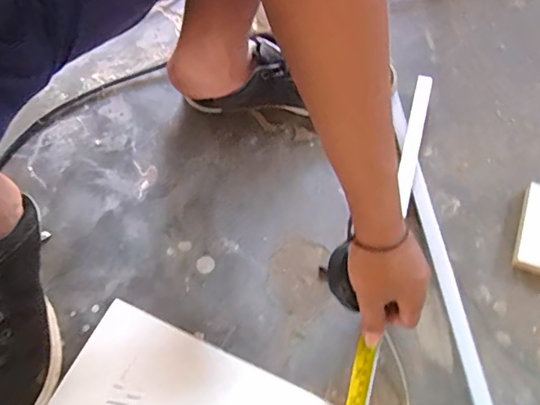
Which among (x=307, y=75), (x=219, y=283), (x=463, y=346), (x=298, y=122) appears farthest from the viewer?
(x=298, y=122)

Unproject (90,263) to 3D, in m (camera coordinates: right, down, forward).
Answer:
(-0.194, 0.066, 0.552)

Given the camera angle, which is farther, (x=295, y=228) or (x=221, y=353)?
(x=295, y=228)

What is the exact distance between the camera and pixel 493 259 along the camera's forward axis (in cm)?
50.6

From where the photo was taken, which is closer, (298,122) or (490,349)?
(490,349)

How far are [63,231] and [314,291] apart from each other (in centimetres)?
29.2

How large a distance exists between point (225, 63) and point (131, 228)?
0.705ft

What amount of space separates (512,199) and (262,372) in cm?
33.9

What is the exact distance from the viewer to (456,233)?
0.530 m

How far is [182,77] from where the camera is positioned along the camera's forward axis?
580 millimetres

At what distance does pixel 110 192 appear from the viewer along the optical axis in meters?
0.589

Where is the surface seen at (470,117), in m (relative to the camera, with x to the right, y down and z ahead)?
(0.257, -0.109, 0.587)

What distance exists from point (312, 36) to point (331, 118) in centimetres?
6.0

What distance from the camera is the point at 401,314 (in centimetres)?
43.2

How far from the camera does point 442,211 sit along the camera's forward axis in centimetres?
54.4

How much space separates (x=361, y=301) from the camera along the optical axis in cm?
42.4

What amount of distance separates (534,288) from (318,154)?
0.288m

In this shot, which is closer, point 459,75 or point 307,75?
point 307,75

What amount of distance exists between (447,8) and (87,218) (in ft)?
1.874

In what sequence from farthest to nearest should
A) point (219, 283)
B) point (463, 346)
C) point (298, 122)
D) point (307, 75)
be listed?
point (298, 122), point (219, 283), point (463, 346), point (307, 75)

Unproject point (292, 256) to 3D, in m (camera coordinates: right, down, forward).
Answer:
(0.027, 0.060, 0.538)

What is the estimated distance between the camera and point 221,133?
615mm

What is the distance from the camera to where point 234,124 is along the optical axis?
0.615 meters
